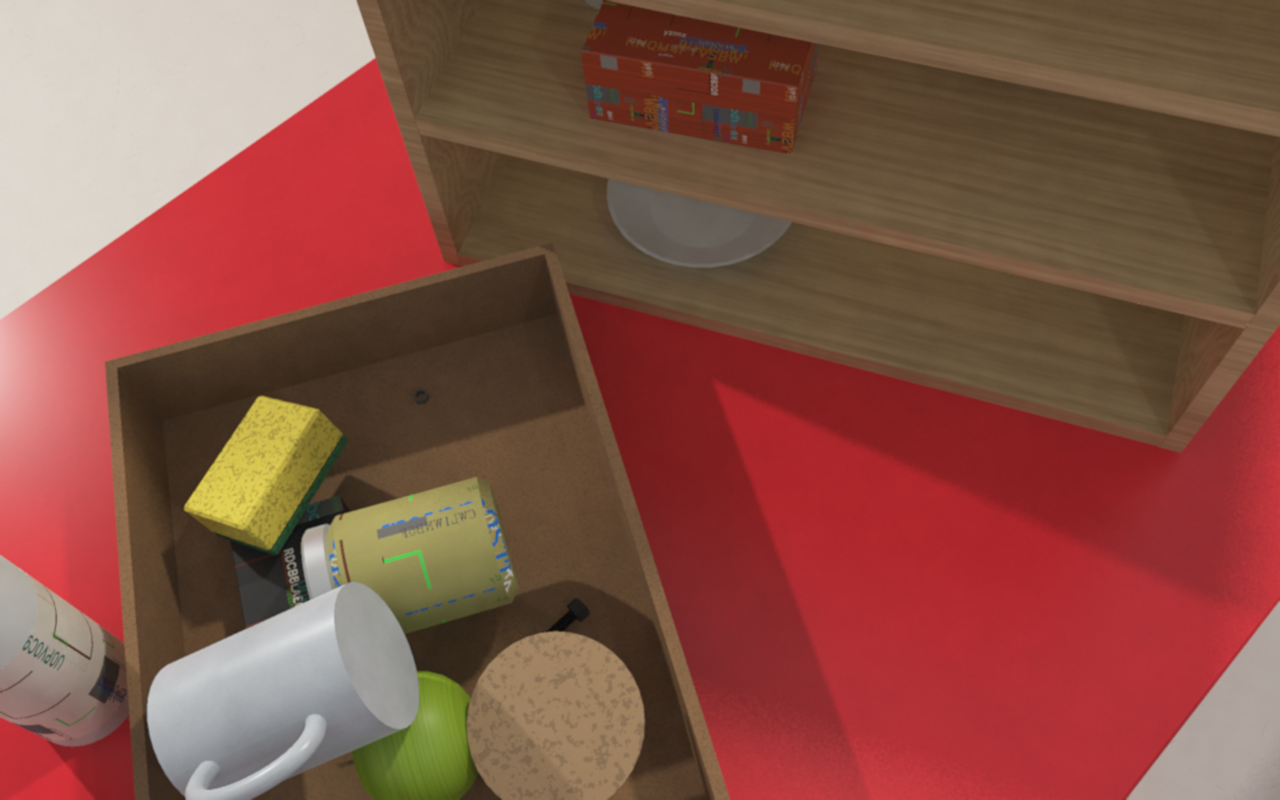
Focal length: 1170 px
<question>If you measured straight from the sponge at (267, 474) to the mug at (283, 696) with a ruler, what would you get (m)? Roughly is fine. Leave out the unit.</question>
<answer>0.17</answer>
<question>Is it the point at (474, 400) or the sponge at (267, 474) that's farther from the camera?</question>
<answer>point at (474, 400)</answer>
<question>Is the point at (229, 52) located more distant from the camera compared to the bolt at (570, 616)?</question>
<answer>yep</answer>
